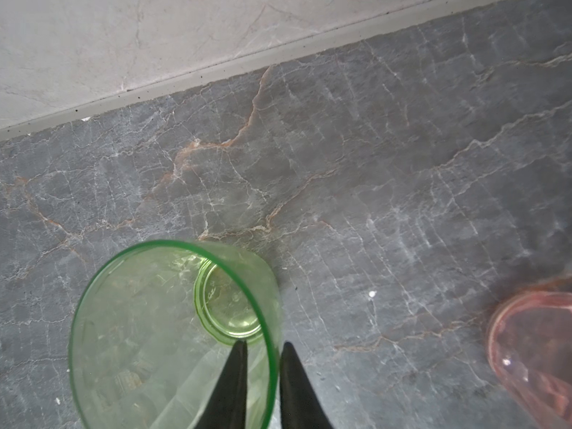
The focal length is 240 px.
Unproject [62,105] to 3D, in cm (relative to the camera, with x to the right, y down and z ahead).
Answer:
(-21.5, -9.8, 21.1)

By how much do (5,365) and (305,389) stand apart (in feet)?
0.99

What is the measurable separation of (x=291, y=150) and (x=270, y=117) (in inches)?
1.12

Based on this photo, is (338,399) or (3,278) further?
(3,278)

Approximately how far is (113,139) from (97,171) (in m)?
0.03

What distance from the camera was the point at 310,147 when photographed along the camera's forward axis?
17.2cm

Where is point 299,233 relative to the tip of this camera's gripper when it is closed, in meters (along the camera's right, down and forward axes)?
(0.018, -0.038, 0.076)

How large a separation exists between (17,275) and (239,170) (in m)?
0.23

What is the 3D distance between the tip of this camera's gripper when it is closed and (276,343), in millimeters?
14

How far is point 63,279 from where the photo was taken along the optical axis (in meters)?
0.19

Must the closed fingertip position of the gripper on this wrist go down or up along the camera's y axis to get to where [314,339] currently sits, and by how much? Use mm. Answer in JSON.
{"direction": "down", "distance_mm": 28}

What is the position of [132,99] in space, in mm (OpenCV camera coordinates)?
(-130, -91, 190)

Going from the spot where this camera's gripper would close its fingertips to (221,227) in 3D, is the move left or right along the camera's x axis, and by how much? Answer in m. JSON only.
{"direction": "left", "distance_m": 0.039}

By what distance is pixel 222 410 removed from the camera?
0.197ft

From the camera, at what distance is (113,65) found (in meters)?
0.18

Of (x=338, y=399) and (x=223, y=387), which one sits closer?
(x=223, y=387)

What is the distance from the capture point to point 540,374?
0.15 metres

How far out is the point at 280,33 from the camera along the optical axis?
17.8 cm

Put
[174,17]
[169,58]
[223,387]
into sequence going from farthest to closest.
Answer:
[169,58], [174,17], [223,387]

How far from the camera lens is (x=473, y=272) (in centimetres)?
15.8

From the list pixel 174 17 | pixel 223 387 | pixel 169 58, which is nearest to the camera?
pixel 223 387

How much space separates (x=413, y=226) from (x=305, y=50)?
0.14 metres

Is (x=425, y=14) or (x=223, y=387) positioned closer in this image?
(x=223, y=387)

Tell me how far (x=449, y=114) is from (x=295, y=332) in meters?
0.17

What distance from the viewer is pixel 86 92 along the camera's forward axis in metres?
0.20

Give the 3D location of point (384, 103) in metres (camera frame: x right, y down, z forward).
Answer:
(0.065, -0.069, 0.168)

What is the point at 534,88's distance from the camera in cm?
15.9
